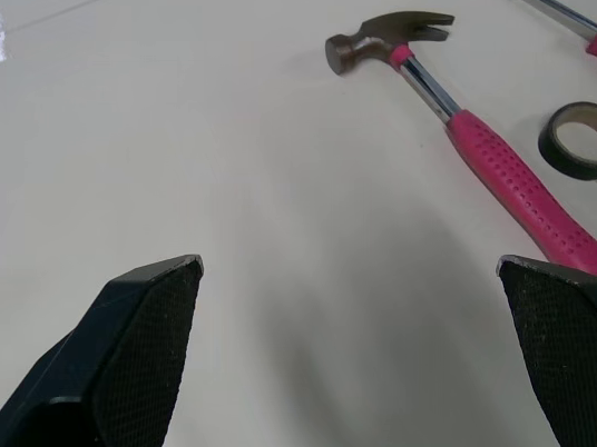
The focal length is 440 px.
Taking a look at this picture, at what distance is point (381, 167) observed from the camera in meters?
0.225

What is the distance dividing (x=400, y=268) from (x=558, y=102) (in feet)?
0.440

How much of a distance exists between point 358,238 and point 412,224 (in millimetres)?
28

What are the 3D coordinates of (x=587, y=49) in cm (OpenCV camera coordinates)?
(16.5, -10.0, 24.7)

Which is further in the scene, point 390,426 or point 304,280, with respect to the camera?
point 304,280

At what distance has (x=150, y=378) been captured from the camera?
0.071 m

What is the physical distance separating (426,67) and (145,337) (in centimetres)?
23.2

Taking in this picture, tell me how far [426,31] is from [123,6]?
0.635 feet

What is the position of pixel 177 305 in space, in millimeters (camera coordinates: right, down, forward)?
(-24, 16, 87)

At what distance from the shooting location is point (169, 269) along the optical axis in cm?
8.4

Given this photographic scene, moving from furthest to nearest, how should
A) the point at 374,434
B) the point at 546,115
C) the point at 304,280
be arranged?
1. the point at 546,115
2. the point at 304,280
3. the point at 374,434

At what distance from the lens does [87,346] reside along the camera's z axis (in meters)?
0.061

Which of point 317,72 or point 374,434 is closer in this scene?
point 374,434

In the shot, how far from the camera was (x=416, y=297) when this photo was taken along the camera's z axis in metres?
0.195

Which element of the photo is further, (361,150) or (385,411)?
(361,150)

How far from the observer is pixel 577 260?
0.184 meters

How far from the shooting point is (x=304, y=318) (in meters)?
0.193

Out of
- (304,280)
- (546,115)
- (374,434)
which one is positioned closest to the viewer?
(374,434)

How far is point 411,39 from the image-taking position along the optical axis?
257 millimetres

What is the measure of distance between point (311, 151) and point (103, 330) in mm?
179

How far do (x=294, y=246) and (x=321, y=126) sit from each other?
0.232ft

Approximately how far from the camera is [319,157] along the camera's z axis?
0.229 m

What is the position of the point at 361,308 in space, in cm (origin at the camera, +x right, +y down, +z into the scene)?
(2.8, 3.8, 19.4)
